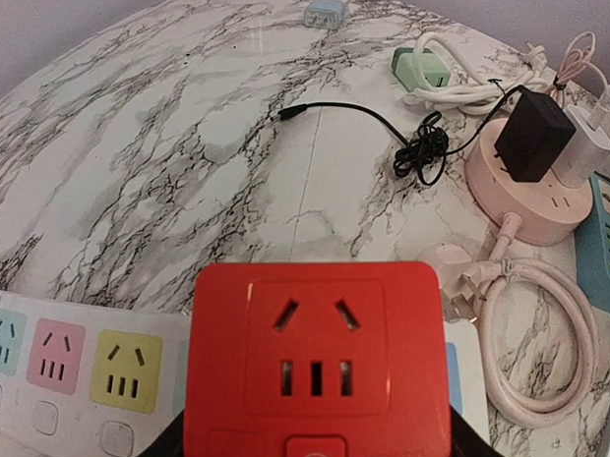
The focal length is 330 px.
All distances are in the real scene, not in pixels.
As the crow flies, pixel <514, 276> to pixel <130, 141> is 265 millimetres.
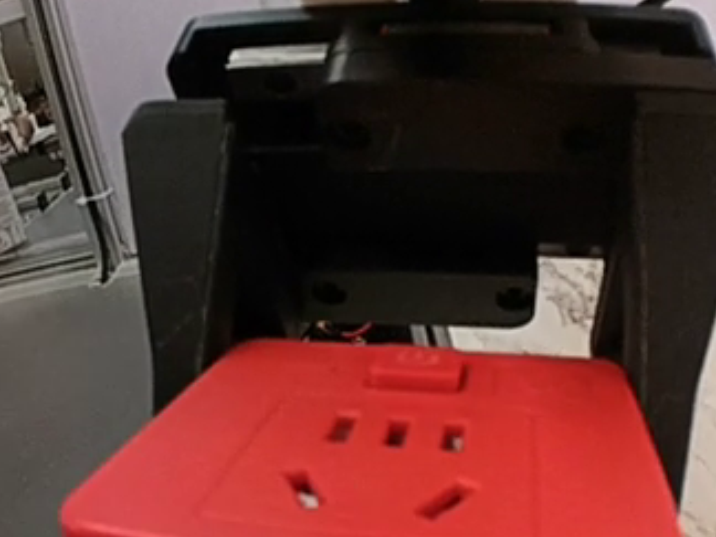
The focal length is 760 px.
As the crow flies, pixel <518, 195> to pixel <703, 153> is 31 millimetres.
